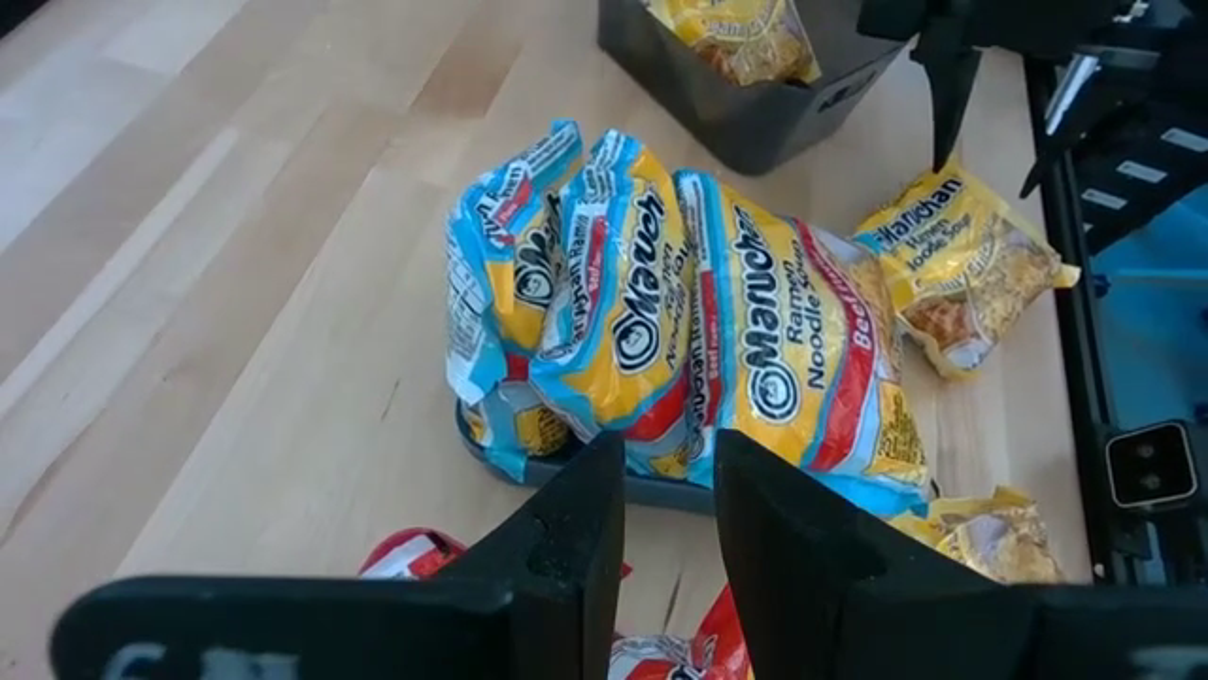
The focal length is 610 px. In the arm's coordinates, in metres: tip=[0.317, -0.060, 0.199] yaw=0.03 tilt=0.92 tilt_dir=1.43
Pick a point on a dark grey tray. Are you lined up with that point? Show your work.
Dark grey tray: pixel (672, 493)
Where the gripper would land if it went straight down: (537, 617)
Error right in the image ~ 0.052 m
Error up in the image ~ 0.046 m
Image right, in the arm's axes = (cos(yaw), sin(yaw)) = (cos(0.03), sin(0.03)) = (1.000, 0.030)
Image up, in the arm's axes = (-sin(yaw), cos(yaw)) = (-0.030, 1.000)
Move = error right * image right + error up * image up = 0.052 * (1.000, 0.030) + 0.046 * (-0.030, 1.000) = (0.051, 0.048) m
New position = tip + move = (0.317, -0.060) + (0.051, 0.048) = (0.368, -0.012) m
Distance to move = sqrt(0.051**2 + 0.048**2) = 0.070 m
Lined up (within 0.02 m)? 0.070 >= 0.02, so no
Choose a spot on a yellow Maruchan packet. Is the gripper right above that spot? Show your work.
Yellow Maruchan packet: pixel (971, 263)
Where the gripper would land if it went straight down: (537, 617)
Error right in the image ~ 0.253 m
Error up in the image ~ 0.202 m
Image right, in the arm's axes = (cos(yaw), sin(yaw)) = (cos(0.03), sin(0.03)) = (1.000, 0.030)
Image up, in the arm's axes = (-sin(yaw), cos(yaw)) = (-0.030, 1.000)
Move = error right * image right + error up * image up = 0.253 * (1.000, 0.030) + 0.202 * (-0.030, 1.000) = (0.247, 0.210) m
New position = tip + move = (0.317, -0.060) + (0.247, 0.210) = (0.564, 0.150) m
Distance to move = sqrt(0.247**2 + 0.210**2) = 0.324 m
Lined up (within 0.02 m)? 0.324 >= 0.02, so no
